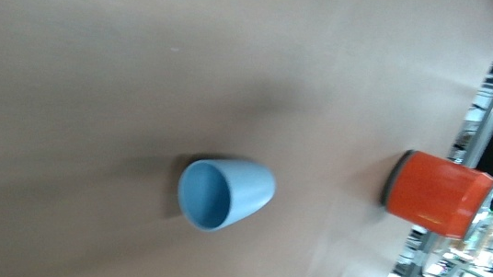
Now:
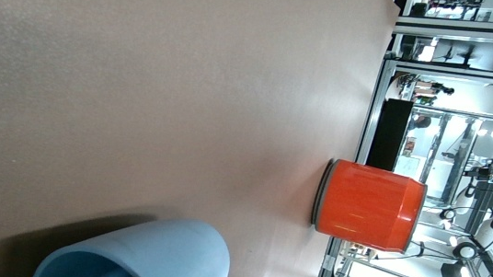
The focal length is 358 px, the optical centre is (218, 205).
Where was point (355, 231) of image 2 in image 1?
[420, 214]
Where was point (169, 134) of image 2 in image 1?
[250, 120]
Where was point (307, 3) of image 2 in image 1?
[367, 31]
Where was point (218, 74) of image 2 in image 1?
[283, 86]
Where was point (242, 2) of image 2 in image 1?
[303, 44]
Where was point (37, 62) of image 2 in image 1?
[195, 89]
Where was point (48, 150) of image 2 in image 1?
[194, 123]
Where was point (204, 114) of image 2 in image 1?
[273, 109]
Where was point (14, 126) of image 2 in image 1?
[184, 113]
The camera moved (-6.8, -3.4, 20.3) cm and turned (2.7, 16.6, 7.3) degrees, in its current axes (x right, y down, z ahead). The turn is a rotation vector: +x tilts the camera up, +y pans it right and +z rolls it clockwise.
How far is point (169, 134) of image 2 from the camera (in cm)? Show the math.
Same point in image 1: (250, 120)
Lens distortion: small
With the camera's turn undone = (250, 120) rotated by (-2.7, -16.6, -7.3) degrees = (135, 139)
Parallax in x = 135 - 169 = -34 px
Pixels from centre = 135 - 218 = -83 px
Depth = (focal length * move right - pixels from centre * move ahead) / parallax = (358 * (-6.8) - (-83) * 20.3) / (-34) = (-2434.4 - (-1684.9)) / (-34) = -749.5 / (-34) = 22.0 cm
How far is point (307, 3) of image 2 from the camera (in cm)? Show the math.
Same point in image 1: (367, 31)
Lens distortion: small
With the camera's turn undone = (367, 31) rotated by (-2.7, -16.6, -7.3) degrees = (234, 52)
Parallax in x = 234 - 307 = -73 px
Pixels from centre = 234 - 218 = 16 px
Depth = (focal length * move right - pixels from centre * move ahead) / parallax = (358 * (-6.8) - 16 * 20.3) / (-73) = (-2434.4 - 324.8) / (-73) = -2759.2 / (-73) = 37.8 cm
